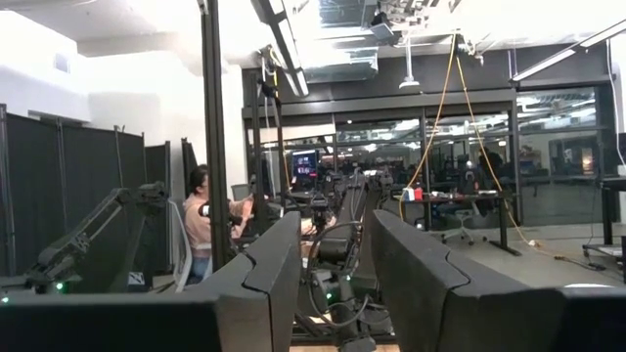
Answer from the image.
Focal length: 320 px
**Question:** Using depth, how far is pixel (368, 64) from pixel (377, 319)?
**Answer:** I'd say 3.97 metres.

**Question:** Is it the case that pixel (368, 64) is closer to the camera than pixel (566, 262)? Answer yes or no.
**Answer:** no

**Question:** Need to know the nearer one: pixel (257, 45) or pixel (377, 319).
**Answer:** Pixel (377, 319) is closer.

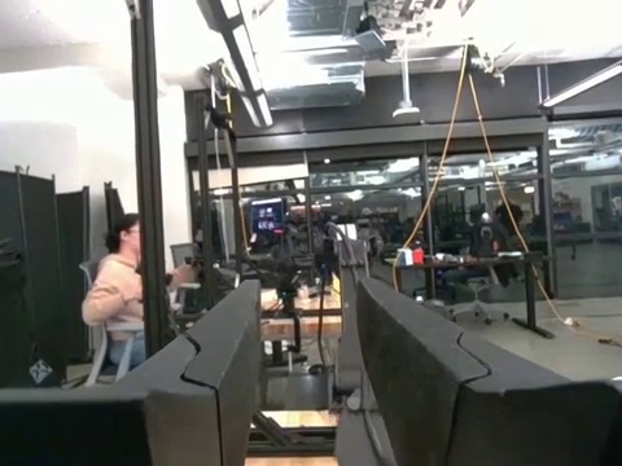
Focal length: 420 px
**Question:** Using depth, how far is pixel (477, 133) from pixel (299, 329)?
**Answer:** I'd say 3.84 metres.

**Question:** Is it the case that pixel (275, 321) is closer to the camera than pixel (157, 273)? Answer yes or no.
**Answer:** no

**Question:** Need to know the nearer one: pixel (573, 153) or pixel (299, 329).
**Answer:** Pixel (299, 329) is closer.

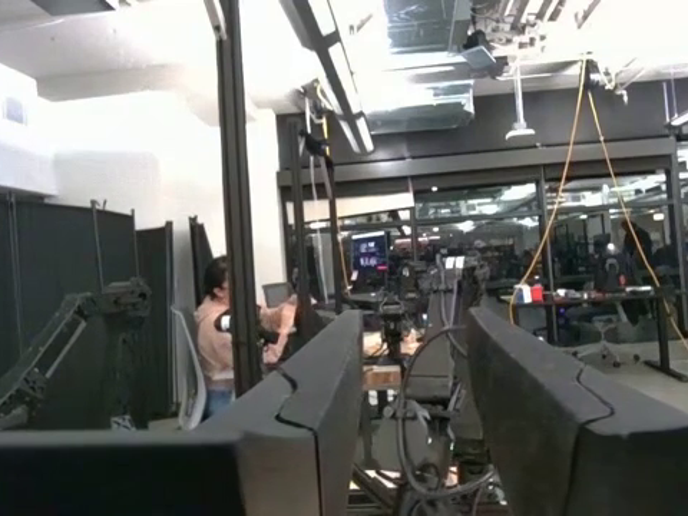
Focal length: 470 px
**Question:** Using depth, how far is pixel (564, 278) from pixel (594, 267)?
**Answer:** I'd say 0.28 metres.

**Question:** Is it the case that pixel (572, 45) is closer to the camera than pixel (359, 483)? Answer yes or no.
**Answer:** no

**Question:** Need to know the nearer one: pixel (594, 267) or pixel (503, 45).
**Answer:** Pixel (503, 45) is closer.

